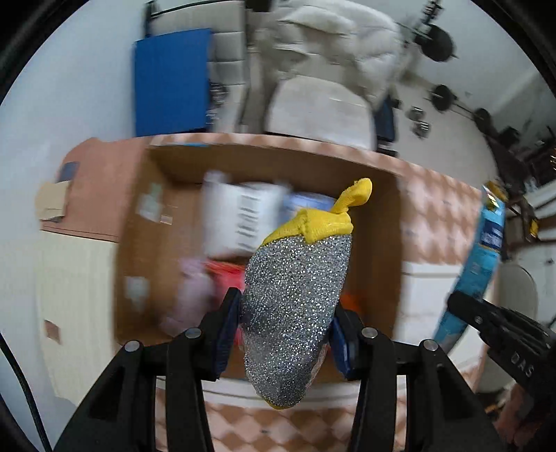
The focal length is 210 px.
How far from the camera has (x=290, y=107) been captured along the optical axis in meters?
0.716

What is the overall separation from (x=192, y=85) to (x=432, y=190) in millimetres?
779

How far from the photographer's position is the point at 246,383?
10.94 inches

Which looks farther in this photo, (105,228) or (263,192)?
(105,228)

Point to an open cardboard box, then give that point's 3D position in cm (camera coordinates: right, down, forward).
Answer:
(379, 250), at (15.0, 2.3, 29.3)

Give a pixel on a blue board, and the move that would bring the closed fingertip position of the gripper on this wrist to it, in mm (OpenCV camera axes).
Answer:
(170,80), offset (-377, -577, 398)

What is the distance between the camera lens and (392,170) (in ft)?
1.172

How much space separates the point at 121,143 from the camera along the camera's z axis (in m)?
0.337

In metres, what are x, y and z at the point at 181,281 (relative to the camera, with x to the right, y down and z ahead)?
(-0.147, 0.070, 0.295)

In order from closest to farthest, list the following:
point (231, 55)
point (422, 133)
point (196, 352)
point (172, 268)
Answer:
point (196, 352) → point (172, 268) → point (231, 55) → point (422, 133)

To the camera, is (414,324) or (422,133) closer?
(414,324)

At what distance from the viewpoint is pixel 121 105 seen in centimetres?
49.0

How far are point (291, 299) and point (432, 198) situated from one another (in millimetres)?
427

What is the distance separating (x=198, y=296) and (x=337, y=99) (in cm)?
89.4

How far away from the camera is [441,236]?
0.346 meters

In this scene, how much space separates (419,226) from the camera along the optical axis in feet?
1.132

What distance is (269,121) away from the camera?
0.698 meters

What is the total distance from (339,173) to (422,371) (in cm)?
24.4

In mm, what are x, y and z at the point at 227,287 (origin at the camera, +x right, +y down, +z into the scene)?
(-67, 68, 269)

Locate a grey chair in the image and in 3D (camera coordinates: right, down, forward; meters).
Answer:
[320,108], at (0.166, -0.505, 0.729)
